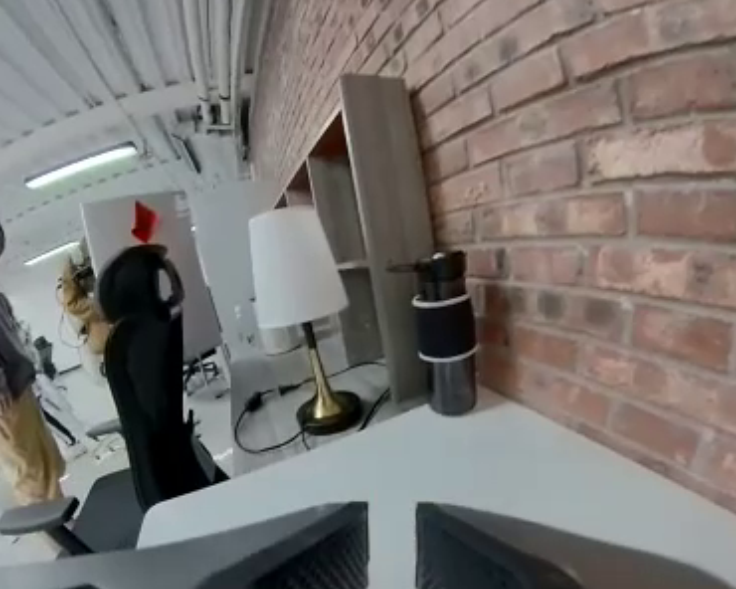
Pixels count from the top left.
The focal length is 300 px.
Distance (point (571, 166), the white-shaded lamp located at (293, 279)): 0.4 metres.
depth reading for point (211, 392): 2.9 metres.
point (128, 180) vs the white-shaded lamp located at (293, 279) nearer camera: The white-shaded lamp located at (293, 279).
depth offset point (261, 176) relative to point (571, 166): 2.6 metres.
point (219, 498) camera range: 0.3 metres.
